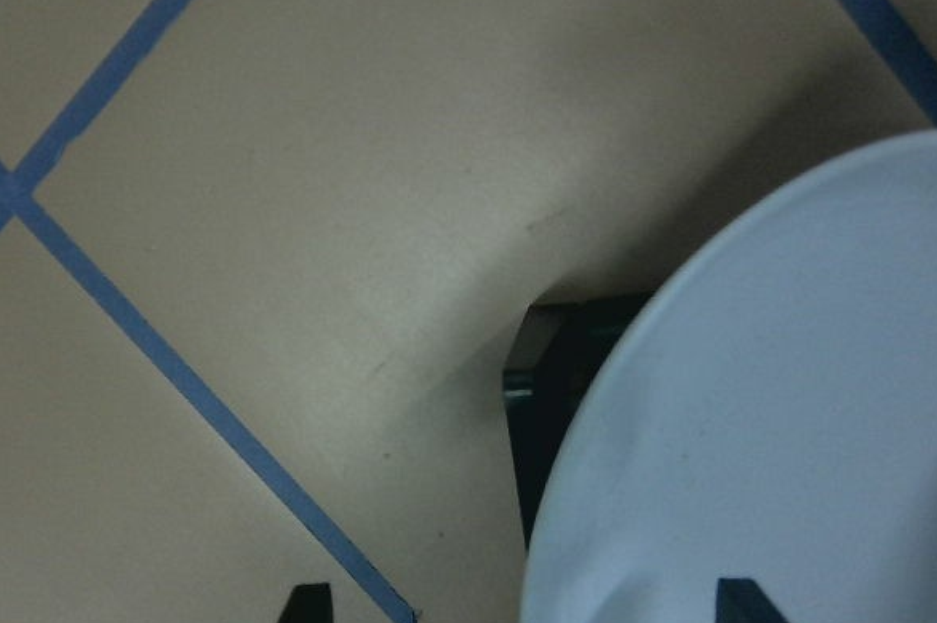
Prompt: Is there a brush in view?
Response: no

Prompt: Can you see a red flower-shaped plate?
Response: no

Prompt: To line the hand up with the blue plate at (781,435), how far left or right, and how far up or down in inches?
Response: right 2.6 inches, up 1.2 inches

